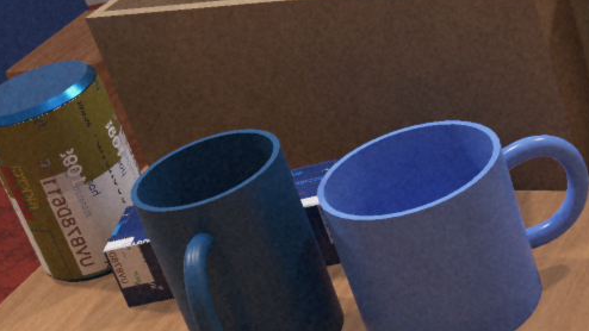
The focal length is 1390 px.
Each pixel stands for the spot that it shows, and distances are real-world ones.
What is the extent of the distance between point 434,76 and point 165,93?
19.1 cm

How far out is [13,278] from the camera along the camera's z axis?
2.909m

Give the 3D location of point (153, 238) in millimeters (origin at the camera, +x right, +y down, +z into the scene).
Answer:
(-64, 33, 638)

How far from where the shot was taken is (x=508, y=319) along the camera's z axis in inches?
24.31

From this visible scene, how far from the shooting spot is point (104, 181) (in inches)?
30.94

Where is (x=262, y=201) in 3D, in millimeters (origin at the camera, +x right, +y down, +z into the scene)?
(-14, 16, 623)

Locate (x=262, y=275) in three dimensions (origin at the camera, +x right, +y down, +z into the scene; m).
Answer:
(-0.014, 0.050, 0.631)

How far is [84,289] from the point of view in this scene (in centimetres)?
80.0

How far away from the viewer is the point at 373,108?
759 mm

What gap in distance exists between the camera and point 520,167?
0.725m

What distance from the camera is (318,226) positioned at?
28.28 inches

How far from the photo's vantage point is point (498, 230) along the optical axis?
605 mm

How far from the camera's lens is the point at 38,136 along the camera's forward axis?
2.507ft
